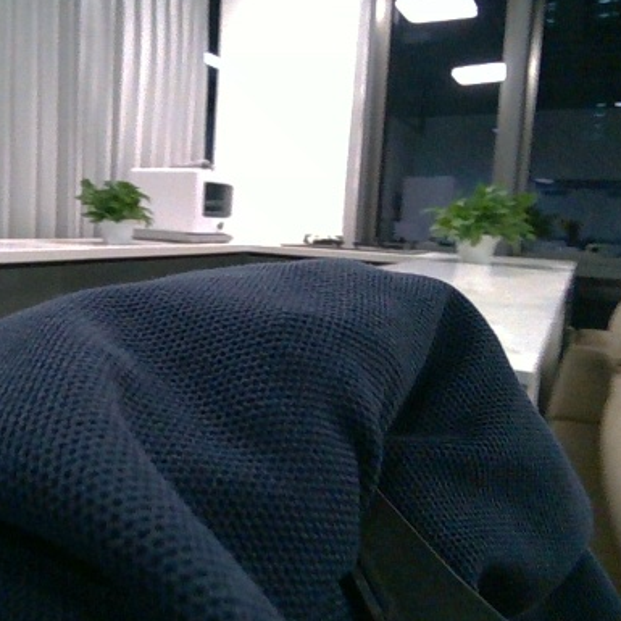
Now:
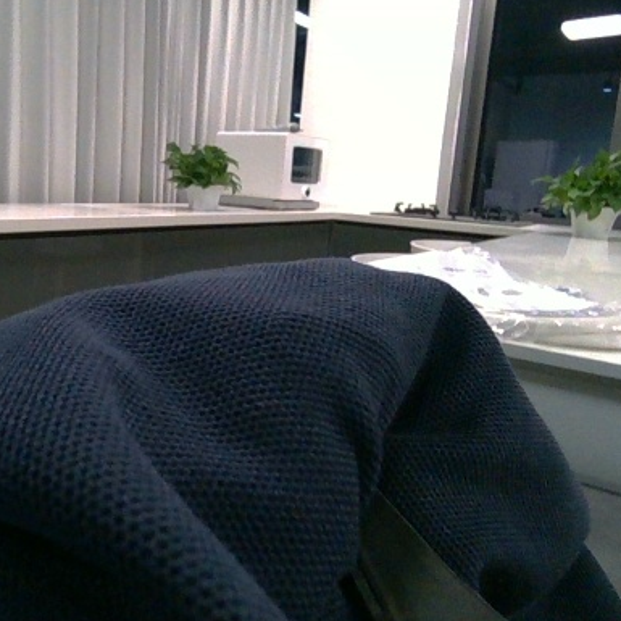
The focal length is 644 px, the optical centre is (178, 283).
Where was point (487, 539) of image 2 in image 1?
on the gripper
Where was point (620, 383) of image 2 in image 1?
hidden
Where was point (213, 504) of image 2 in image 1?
on the gripper
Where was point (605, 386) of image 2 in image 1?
hidden
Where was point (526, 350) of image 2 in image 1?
hidden
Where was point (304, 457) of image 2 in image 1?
on the gripper
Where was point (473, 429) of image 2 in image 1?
on the gripper
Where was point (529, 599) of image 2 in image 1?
on the gripper
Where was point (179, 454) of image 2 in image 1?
on the gripper
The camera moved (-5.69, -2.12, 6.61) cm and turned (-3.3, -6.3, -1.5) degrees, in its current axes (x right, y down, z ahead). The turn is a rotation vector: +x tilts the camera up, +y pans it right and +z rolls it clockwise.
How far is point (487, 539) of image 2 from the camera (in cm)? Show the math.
In image 1: it moves with the camera, so can't triangulate
Depth ≈ 8.9 cm
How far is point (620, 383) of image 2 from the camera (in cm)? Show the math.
In image 1: hidden, so can't triangulate
Depth ≈ 62.6 cm
